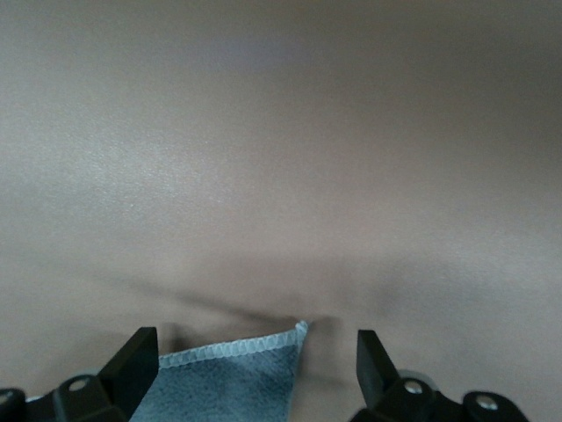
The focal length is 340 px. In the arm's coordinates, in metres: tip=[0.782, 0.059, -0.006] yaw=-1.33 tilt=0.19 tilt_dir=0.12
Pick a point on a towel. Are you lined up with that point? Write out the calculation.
Towel: pixel (241, 380)
Spot straight below the gripper: (260, 336)
Offset right in the picture ≈ -0.009 m
Offset up in the picture ≈ -0.017 m
Picture right, in the arm's axes = (cos(yaw), sin(yaw)) = (cos(-1.33), sin(-1.33)) = (0.238, -0.971)
Picture up, in the arm's axes = (-sin(yaw), cos(yaw)) = (0.971, 0.238)
Move = offset right · picture right + offset up · picture up = -0.009 · (0.238, -0.971) + (-0.017) · (0.971, 0.238) = (-0.019, 0.005) m
New position = tip + move = (0.782, 0.059) + (-0.019, 0.005) = (0.763, 0.064) m
Distance to move = √((-0.019)² + 0.005²) = 0.01965 m
Lined up (within 0.02 m)? 0.01965 < 0.02, so yes
